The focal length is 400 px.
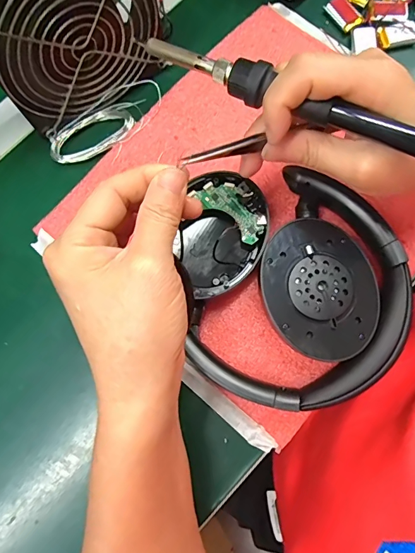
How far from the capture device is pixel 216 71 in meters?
0.21

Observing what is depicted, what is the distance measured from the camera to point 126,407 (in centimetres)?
18.3

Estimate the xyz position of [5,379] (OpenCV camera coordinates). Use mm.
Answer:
(-142, 72, 282)

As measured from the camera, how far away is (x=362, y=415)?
28.5cm

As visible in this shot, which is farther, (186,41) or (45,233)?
(186,41)

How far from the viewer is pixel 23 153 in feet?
1.04

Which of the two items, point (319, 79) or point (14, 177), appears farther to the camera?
point (14, 177)

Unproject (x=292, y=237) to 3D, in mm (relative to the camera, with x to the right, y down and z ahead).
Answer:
(55, -26, 257)

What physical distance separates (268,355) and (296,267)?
0.208ft

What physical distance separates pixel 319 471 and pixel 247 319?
0.366 ft

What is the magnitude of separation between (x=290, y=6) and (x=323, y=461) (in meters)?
0.36

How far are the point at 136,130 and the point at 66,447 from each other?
236 millimetres

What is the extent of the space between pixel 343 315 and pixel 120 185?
6.03 inches

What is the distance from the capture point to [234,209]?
0.28 m

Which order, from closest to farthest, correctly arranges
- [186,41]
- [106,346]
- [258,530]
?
[106,346] → [186,41] → [258,530]

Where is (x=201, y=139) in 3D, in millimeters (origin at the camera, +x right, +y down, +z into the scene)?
(-4, -106, 307)

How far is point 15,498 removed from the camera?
0.879ft

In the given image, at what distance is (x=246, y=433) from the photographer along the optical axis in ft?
0.88

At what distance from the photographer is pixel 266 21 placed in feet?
1.07

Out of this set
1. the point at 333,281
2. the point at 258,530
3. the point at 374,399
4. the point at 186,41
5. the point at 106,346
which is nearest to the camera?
the point at 106,346

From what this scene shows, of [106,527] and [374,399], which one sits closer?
[106,527]

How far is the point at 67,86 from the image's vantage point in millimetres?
285

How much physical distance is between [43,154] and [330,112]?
0.22 meters
